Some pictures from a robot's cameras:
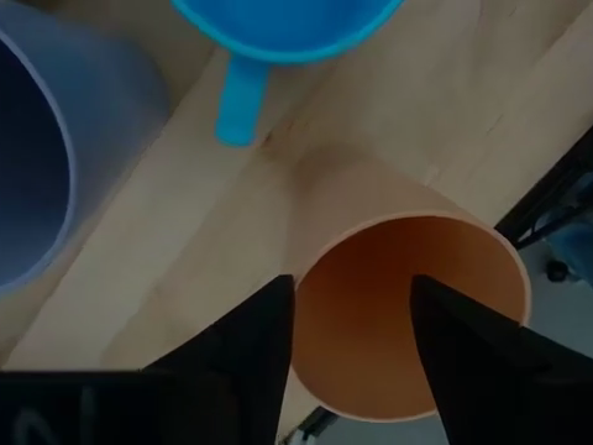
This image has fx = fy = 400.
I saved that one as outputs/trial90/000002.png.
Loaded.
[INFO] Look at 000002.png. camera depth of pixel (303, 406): 31.2 centimetres
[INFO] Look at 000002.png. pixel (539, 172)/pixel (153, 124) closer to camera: pixel (153, 124)
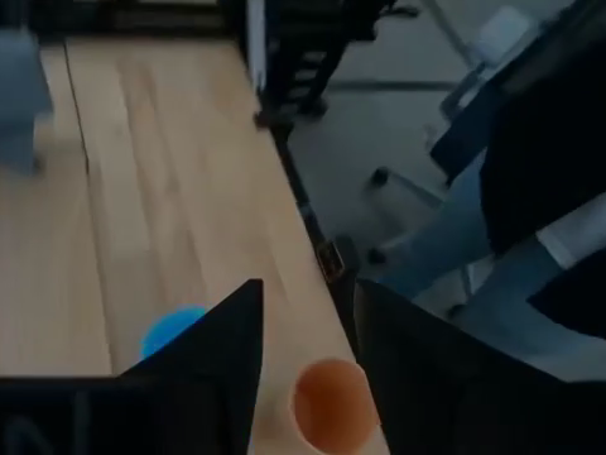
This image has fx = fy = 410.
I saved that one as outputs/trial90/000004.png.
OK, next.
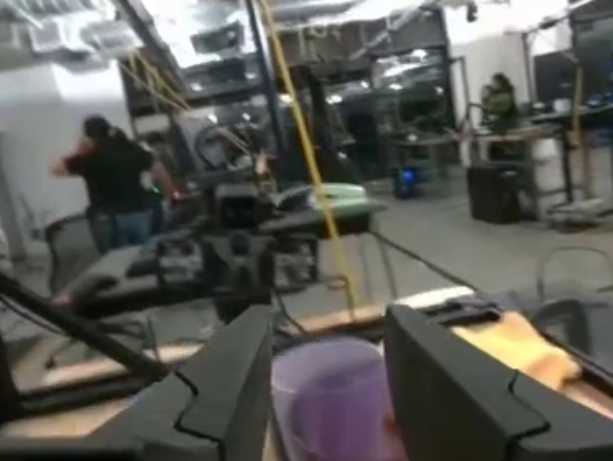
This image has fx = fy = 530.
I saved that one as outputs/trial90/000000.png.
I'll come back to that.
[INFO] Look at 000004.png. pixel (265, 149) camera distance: 61.0 centimetres
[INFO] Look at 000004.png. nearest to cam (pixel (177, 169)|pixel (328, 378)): pixel (328, 378)
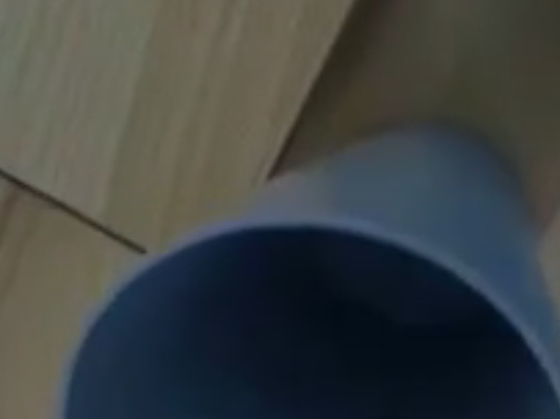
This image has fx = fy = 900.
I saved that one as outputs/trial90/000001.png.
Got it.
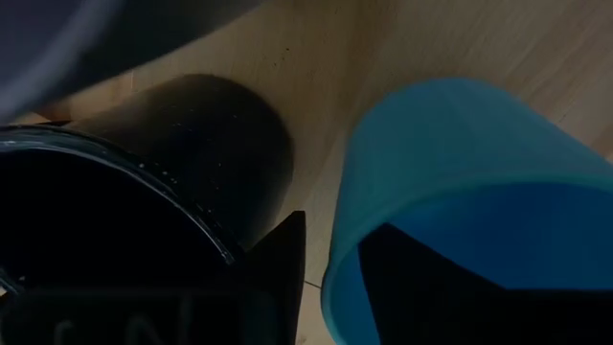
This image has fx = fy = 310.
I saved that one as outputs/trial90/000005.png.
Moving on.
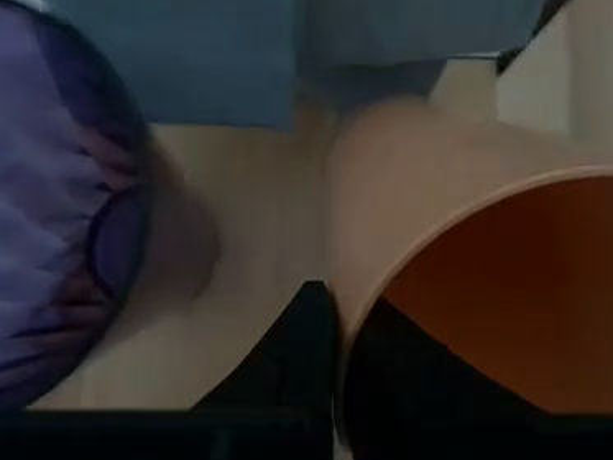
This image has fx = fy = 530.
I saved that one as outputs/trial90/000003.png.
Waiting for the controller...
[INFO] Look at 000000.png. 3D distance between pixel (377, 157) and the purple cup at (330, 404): 617.1 centimetres
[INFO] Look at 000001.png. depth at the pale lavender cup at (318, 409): 20.9 centimetres
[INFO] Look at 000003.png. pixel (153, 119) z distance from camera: 17.7 centimetres
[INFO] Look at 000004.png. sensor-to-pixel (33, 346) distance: 35.4 centimetres
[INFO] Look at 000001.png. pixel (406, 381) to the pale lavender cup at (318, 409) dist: 3.2 centimetres
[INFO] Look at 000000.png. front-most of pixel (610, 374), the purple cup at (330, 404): the purple cup at (330, 404)
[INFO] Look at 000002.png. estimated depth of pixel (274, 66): 21.4 centimetres
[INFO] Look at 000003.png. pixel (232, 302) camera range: 26.4 centimetres
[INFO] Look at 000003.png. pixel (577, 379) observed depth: 12.7 centimetres
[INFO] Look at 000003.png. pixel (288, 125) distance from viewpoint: 17.9 centimetres
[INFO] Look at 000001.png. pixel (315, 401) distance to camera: 21.1 centimetres
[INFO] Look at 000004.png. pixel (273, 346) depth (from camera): 47.2 centimetres
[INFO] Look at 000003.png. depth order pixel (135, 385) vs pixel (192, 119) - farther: pixel (135, 385)
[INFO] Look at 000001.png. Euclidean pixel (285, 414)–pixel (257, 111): 7.0 centimetres
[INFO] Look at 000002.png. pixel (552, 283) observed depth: 134.0 centimetres
